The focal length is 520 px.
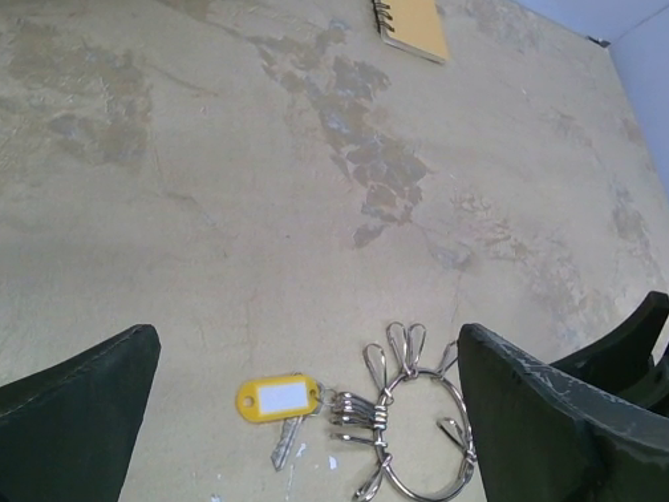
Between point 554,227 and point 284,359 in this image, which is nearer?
point 284,359

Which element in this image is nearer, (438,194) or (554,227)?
(438,194)

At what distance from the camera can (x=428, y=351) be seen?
0.36 m

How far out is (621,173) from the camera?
2.153 ft

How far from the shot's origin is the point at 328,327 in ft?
1.06

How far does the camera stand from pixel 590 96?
68.6 centimetres

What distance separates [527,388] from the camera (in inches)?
3.78

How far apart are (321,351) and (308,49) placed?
0.23 m

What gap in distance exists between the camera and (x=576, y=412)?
3.27 inches

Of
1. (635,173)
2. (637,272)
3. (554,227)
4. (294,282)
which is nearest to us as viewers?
(294,282)

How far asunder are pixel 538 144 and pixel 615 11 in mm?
362

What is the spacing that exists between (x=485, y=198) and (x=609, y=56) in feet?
1.63

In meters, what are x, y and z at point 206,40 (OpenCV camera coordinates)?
(-0.086, -0.141, 0.345)

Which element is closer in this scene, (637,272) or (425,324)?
(425,324)

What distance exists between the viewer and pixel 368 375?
0.33 metres

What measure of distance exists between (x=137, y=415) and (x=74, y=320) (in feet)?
0.43

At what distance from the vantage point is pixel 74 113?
0.906 ft

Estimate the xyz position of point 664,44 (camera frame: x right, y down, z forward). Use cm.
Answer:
(49.6, -31.0, 76.6)

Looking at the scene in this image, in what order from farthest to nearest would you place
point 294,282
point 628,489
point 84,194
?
point 294,282, point 84,194, point 628,489

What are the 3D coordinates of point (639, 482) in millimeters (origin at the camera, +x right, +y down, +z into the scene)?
(37, 28, 62)

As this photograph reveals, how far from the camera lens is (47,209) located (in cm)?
25.2

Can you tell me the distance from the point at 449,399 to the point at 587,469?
297mm

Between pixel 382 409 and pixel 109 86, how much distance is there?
25.1cm
